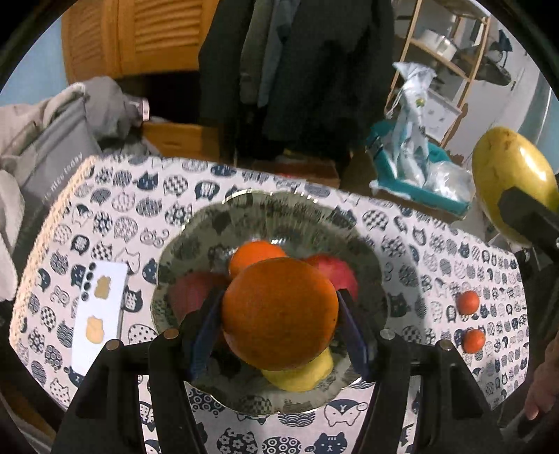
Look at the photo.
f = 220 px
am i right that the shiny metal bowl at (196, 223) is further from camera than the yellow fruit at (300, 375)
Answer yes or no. Yes.
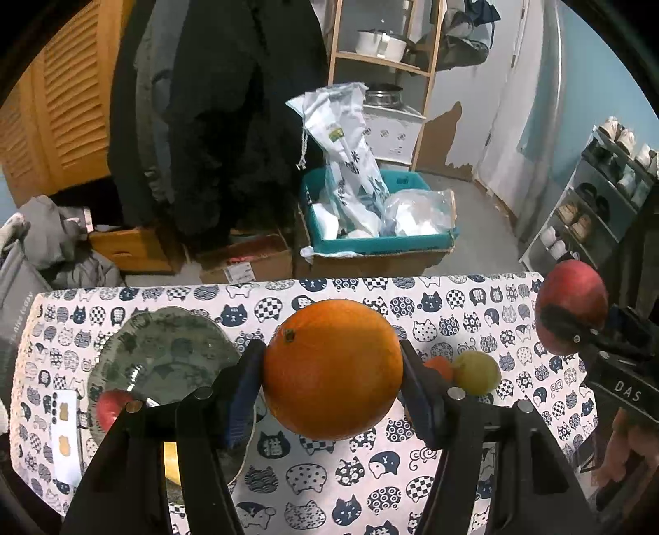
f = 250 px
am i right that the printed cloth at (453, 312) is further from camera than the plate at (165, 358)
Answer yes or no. Yes.
